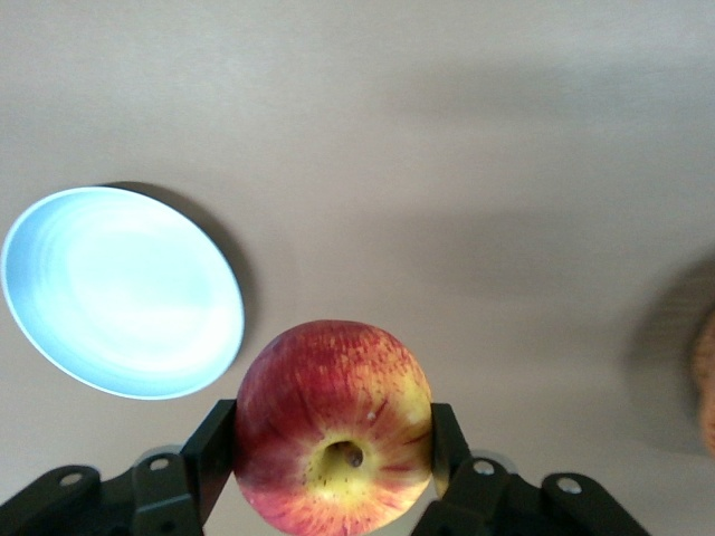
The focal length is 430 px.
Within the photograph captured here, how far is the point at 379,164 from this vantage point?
1.087 ft

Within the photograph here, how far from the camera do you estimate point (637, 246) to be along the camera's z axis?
35.0 centimetres

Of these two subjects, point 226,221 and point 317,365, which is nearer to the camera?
point 317,365

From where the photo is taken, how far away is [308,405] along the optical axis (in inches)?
5.09

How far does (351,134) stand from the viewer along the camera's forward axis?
0.323 meters

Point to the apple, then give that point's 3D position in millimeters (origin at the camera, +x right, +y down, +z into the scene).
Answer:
(333,427), at (-8, 47, 131)

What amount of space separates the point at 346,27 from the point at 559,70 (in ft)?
0.496

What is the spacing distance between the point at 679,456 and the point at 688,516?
8.9 cm

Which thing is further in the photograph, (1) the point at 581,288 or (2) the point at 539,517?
(1) the point at 581,288

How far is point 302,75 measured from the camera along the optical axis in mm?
308

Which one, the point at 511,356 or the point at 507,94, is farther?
the point at 511,356

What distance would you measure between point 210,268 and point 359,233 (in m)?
0.127

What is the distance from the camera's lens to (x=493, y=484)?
0.347 feet

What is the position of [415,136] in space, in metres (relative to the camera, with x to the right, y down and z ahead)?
(0.040, -0.101, 0.322)

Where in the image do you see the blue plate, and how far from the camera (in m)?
[121,290], 0.378 m

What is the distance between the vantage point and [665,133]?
12.40 inches

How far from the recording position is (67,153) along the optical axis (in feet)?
1.099

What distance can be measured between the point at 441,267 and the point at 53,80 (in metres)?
0.327

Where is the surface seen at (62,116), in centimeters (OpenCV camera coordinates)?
(-22.6, -11.8, 32.4)
